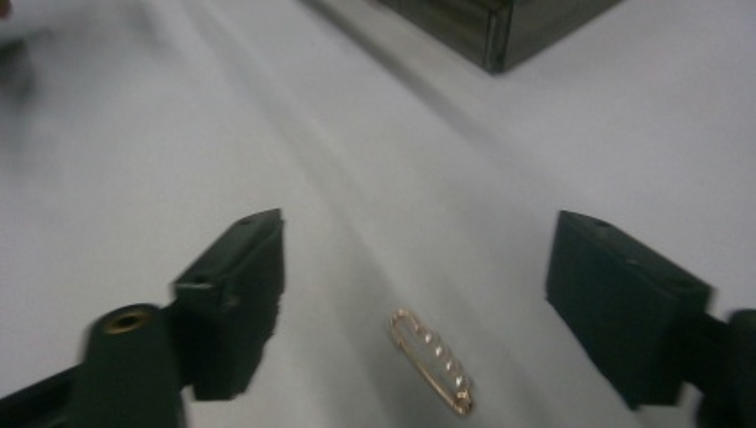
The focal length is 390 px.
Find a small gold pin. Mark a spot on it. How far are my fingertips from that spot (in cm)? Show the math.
Where the fingertips would meet: at (408, 236), depth ≈ 11.2 cm
Small gold pin: at (430, 359), depth ≈ 13.1 cm
Forward = object depth - fingertip depth = 13.1 - 11.2 = 1.9 cm
Right of the fingertips ≈ 0.9 cm
Down from the fingertips ≈ 4.3 cm
Total distance = √(forward² + right² + down²) = √(1.9² + 0.9² + 4.3²) = 4.8 cm
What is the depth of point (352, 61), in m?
0.224
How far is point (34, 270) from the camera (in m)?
0.172
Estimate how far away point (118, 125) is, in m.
0.220
